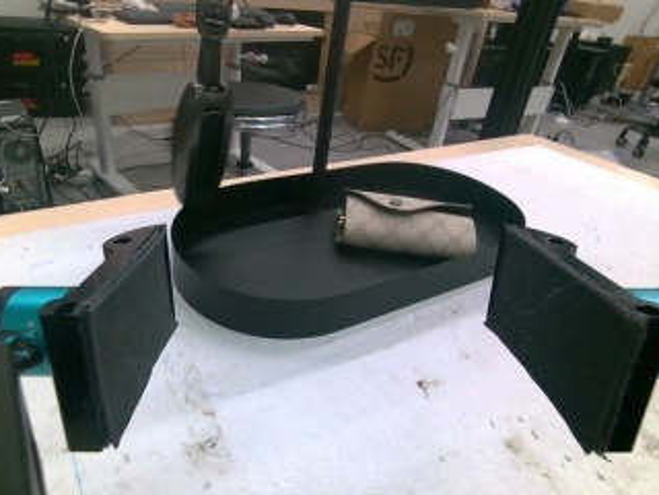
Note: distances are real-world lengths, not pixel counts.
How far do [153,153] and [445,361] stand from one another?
206.2 cm

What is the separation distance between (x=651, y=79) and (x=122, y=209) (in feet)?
13.593

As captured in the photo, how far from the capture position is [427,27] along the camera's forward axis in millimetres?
2526

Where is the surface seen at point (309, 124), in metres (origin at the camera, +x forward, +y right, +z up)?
(2.696, -0.124, 0.739)

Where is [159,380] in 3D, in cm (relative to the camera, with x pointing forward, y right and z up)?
(22.5, -8.8, -6.9)

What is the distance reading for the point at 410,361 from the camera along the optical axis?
26.4 centimetres

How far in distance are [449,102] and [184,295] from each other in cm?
223.6

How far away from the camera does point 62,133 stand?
206.6cm

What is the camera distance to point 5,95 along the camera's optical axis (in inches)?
83.62

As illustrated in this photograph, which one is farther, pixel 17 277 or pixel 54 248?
pixel 54 248

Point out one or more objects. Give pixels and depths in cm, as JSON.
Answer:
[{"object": "tray", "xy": [268, 300], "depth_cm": 24.8}]

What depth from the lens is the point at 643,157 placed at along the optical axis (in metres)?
3.007

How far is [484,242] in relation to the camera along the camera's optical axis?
15.65 inches

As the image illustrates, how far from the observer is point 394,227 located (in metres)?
0.348

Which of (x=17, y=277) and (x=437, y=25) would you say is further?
(x=437, y=25)

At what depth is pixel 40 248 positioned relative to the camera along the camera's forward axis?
30.4 cm

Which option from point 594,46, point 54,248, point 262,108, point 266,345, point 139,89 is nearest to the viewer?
point 266,345

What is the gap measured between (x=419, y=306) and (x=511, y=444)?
0.105m
